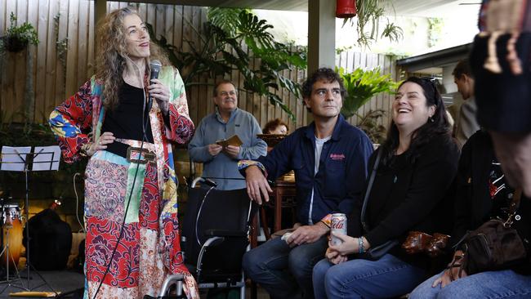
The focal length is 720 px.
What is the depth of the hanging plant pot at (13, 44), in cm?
882.0
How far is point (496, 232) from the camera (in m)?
2.381
